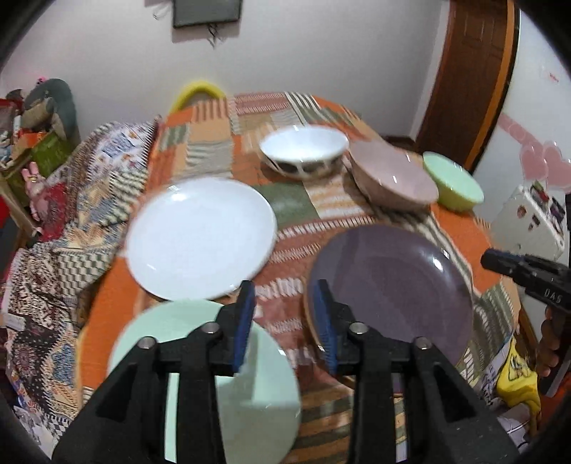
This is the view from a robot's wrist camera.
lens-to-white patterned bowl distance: 39.3 cm
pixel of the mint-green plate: 253,397
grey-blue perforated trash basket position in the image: Grey-blue perforated trash basket not found
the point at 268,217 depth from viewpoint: 27.2 cm
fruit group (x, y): No fruit group in this image
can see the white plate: Yes
